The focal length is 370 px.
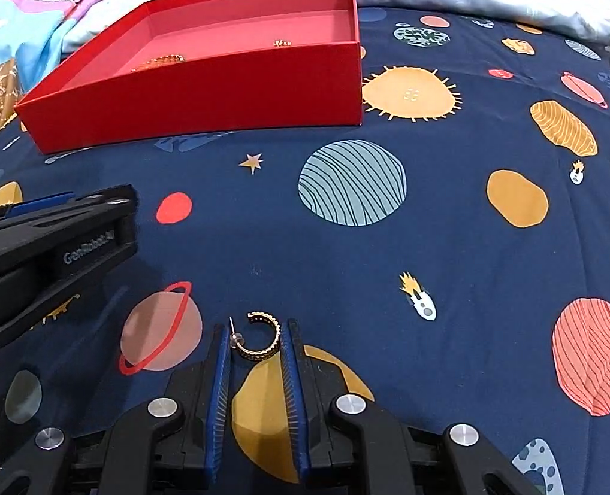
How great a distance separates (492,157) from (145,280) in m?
0.179

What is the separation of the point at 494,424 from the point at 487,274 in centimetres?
5.8

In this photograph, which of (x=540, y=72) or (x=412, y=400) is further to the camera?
(x=540, y=72)

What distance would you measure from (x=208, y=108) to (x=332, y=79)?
0.234 ft

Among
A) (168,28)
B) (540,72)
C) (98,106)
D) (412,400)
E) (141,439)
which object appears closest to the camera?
(141,439)

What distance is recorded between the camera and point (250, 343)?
0.127 m

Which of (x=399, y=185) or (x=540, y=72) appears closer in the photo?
(x=399, y=185)

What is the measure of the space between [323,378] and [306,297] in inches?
1.96

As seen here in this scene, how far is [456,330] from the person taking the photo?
0.398 feet

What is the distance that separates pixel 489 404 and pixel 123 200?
13.3 centimetres

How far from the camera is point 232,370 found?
4.78 inches

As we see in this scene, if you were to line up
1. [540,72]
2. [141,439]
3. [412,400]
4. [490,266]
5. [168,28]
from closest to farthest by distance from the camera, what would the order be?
[141,439] < [412,400] < [490,266] < [540,72] < [168,28]

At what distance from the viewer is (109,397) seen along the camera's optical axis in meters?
0.116

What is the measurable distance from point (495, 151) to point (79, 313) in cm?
22.1

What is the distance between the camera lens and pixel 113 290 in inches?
5.81

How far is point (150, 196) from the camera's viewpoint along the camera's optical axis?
0.181 m

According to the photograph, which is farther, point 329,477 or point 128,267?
point 128,267

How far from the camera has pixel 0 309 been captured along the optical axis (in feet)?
0.190

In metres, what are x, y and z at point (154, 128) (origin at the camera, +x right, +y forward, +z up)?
(-0.090, 0.206, 0.073)

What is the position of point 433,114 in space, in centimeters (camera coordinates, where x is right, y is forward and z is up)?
(7.7, 20.0, 7.7)

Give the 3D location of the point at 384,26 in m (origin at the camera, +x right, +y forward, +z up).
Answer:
(0.082, 0.303, 0.209)

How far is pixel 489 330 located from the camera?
0.119 meters

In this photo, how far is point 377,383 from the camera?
0.113m
